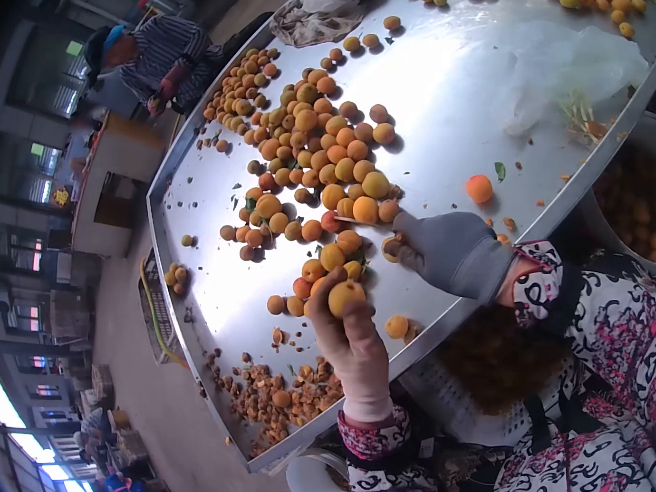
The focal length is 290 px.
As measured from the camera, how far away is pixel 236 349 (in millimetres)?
644

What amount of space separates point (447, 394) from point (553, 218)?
46.4 centimetres

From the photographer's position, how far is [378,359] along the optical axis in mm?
257

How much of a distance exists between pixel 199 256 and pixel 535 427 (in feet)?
2.885

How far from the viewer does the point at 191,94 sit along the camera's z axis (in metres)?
1.072

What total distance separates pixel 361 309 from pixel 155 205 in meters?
1.100

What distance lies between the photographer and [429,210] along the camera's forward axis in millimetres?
421

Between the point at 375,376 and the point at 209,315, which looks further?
the point at 209,315

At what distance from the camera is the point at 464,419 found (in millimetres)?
508

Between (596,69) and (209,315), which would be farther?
(209,315)

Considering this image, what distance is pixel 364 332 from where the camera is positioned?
248 millimetres

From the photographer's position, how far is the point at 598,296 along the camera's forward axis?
165 mm

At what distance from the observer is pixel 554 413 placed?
0.339 metres

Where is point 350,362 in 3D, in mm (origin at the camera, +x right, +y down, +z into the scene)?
(18, 107, 255)

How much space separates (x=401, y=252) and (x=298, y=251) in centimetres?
31.1

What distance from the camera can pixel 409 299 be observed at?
426 mm

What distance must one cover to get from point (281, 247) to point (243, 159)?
31.3 cm

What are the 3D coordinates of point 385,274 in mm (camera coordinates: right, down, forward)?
(91, 45, 453)

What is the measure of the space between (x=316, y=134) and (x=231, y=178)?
313 mm

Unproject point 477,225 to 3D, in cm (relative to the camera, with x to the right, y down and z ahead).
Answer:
(14.3, -2.0, 25.5)
